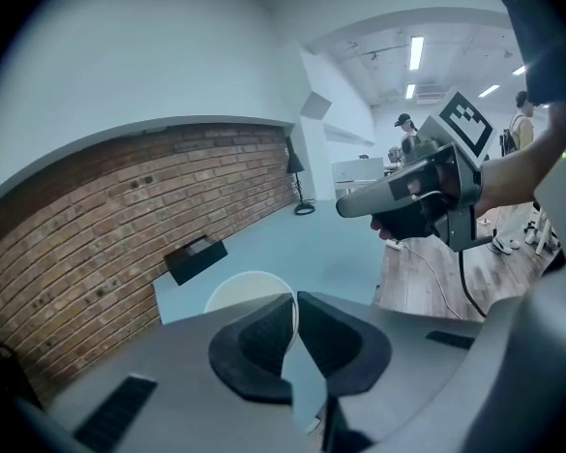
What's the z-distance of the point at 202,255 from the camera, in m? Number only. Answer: 0.589
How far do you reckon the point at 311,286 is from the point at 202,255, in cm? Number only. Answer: 46.8
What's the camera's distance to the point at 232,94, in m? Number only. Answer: 0.652
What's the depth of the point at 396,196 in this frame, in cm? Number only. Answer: 11.4
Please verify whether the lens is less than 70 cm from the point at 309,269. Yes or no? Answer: yes
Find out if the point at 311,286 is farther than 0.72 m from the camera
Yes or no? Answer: no
